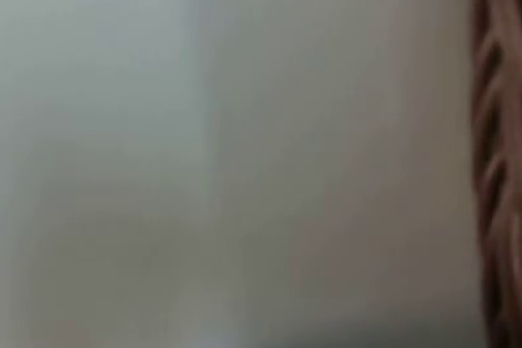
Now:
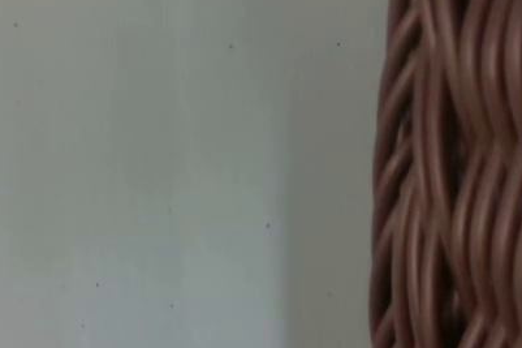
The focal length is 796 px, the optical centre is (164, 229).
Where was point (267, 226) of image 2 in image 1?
out of view
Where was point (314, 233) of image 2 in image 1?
out of view
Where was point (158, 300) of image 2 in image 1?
out of view
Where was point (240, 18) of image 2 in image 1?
out of view
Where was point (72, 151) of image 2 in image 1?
out of view
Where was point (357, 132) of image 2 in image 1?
out of view
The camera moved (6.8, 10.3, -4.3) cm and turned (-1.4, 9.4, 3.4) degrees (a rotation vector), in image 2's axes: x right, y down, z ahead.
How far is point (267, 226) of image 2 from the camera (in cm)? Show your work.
In image 1: out of view, so can't triangulate
Depth ≈ 24.8 cm
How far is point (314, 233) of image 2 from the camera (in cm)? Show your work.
In image 1: out of view, so can't triangulate
Depth ≈ 25.6 cm
